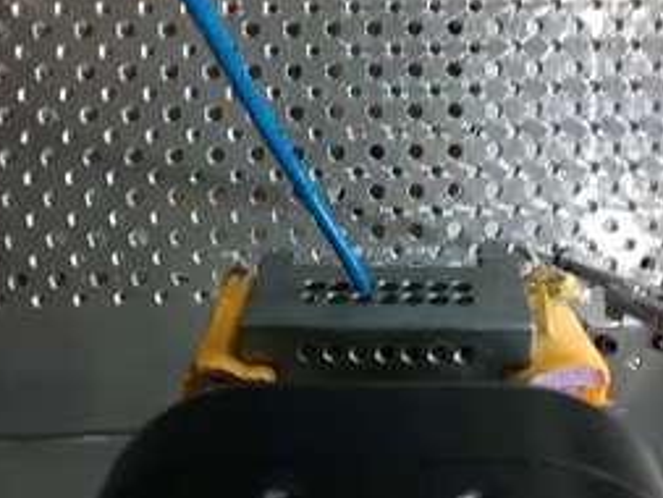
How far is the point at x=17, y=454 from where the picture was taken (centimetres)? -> 41.6
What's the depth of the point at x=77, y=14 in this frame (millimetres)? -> 391
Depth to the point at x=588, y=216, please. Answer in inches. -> 15.7
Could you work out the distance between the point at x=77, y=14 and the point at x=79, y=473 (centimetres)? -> 23.1
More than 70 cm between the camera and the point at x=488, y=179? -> no
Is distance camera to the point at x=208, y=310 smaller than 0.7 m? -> yes
